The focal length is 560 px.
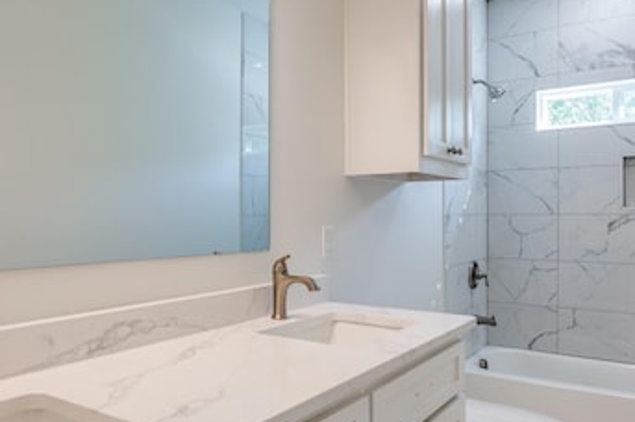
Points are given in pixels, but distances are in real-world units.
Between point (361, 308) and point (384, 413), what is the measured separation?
64 cm

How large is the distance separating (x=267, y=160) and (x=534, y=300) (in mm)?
2628

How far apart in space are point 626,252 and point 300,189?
246cm

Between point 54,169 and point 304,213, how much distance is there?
96cm

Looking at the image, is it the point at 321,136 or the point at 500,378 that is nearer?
the point at 321,136

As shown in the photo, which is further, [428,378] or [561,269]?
[561,269]

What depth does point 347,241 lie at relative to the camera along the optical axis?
2.16 meters

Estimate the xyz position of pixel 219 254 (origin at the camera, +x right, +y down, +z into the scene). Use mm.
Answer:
(-287, 127, 1569)

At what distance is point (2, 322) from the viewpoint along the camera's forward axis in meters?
0.99

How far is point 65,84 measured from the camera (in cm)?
116

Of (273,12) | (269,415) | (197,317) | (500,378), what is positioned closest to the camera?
(269,415)

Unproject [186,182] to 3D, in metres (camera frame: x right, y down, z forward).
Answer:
(-0.36, -0.08, 1.47)

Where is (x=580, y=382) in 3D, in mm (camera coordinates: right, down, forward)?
(1555, 1037, 3507)

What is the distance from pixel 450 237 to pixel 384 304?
980mm

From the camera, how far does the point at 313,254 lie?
6.41 ft

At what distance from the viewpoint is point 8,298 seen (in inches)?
39.9

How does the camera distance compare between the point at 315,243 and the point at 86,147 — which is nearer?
the point at 86,147

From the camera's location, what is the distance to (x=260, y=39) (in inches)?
68.3

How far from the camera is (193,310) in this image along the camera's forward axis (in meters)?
1.41

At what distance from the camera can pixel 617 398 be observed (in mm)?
2901

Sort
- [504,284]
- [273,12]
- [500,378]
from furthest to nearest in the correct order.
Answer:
[504,284] → [500,378] → [273,12]

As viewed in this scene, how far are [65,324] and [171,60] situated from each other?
0.74 meters

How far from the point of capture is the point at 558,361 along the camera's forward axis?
3568 millimetres
